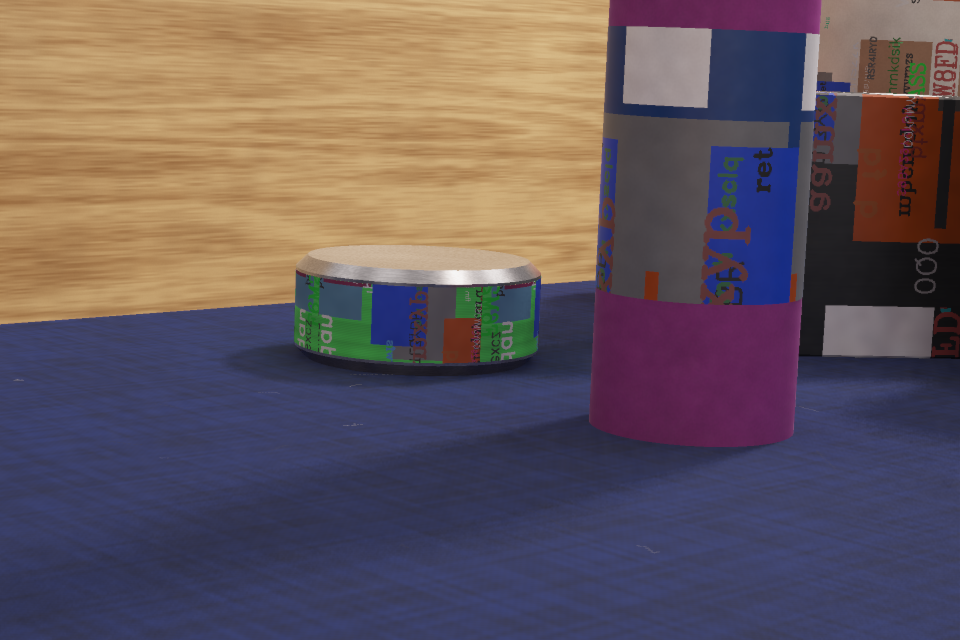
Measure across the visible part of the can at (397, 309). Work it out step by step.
True size ≈ 8.3 cm
Endpoints: (295, 307), (539, 313)
Apparent size = sqrt((539 - 295)^2 + (313 - 307)^2) = 244 px
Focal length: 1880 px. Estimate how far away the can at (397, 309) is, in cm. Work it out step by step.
Distance from the camera = focal length * true size / apparent size = 1880 * 8.3 / 244 = 64.0 cm
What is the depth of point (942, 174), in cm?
68.7
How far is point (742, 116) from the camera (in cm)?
51.0
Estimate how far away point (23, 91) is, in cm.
104.3
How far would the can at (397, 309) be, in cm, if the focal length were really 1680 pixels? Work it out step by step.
Distance from the camera = focal length * true size / apparent size = 1680 * 8.3 / 244 = 57.1 cm
